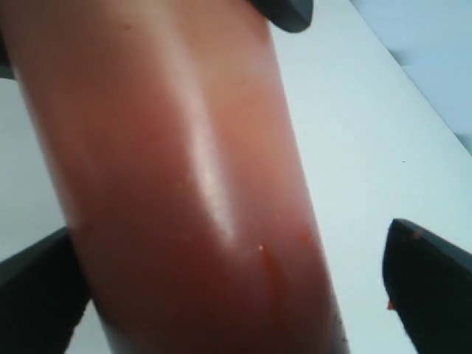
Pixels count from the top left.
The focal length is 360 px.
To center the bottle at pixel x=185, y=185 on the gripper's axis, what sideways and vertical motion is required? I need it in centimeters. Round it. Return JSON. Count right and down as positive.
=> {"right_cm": -1, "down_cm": -4}
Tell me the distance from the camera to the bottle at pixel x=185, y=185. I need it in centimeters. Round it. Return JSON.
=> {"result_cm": 8}
